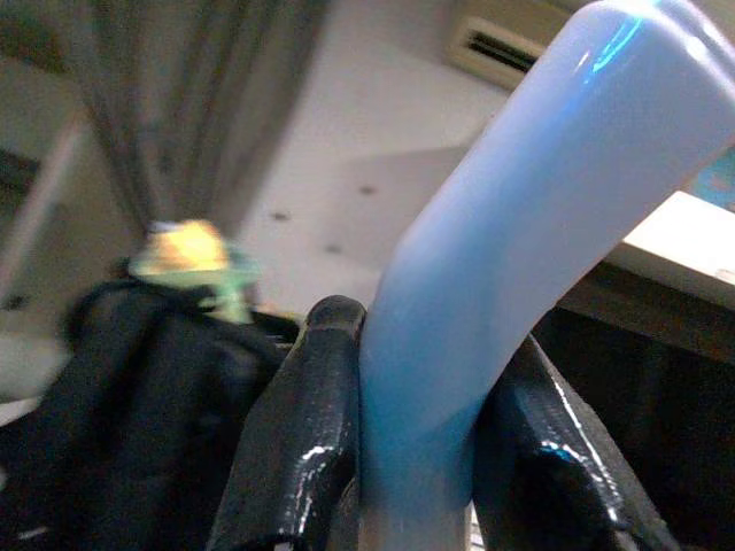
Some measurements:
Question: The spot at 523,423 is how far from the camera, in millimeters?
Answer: Around 59 millimeters.

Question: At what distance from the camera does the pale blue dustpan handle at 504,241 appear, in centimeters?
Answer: Roughly 6.0 centimeters.

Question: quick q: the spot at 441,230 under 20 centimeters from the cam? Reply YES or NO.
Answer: YES

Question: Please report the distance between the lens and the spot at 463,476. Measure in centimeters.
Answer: It's roughly 7.2 centimeters from the lens.

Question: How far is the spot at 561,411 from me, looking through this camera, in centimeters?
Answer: 6.0 centimeters, roughly.

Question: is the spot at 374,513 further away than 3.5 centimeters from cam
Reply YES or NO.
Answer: YES

